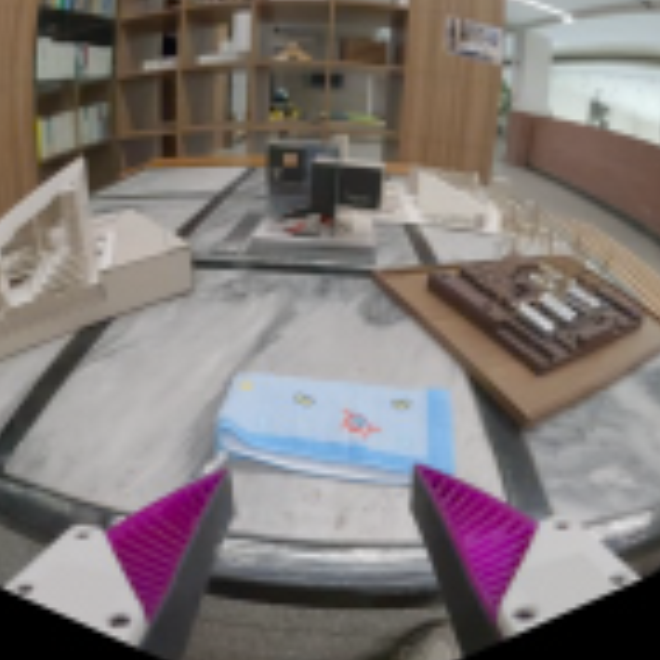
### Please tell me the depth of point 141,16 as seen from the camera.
about 80.2 in

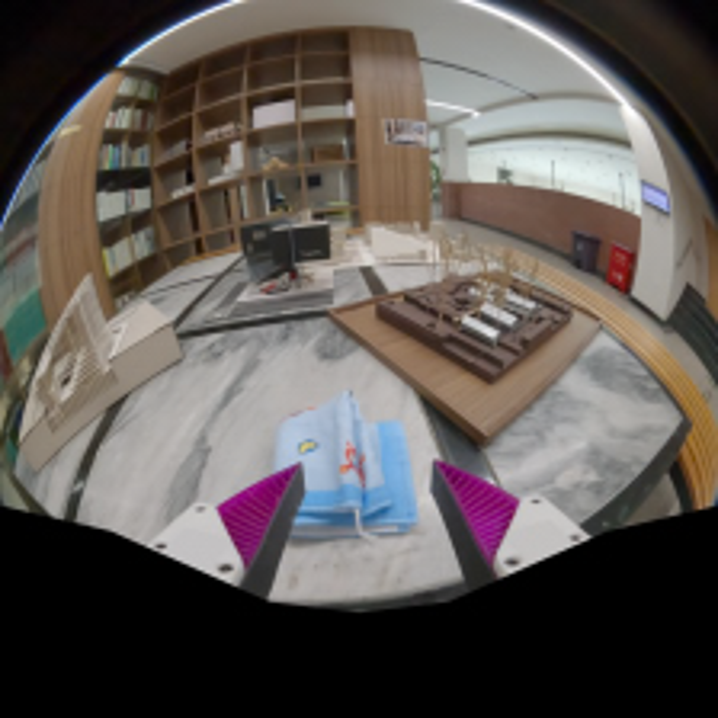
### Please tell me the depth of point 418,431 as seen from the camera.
about 13.3 in

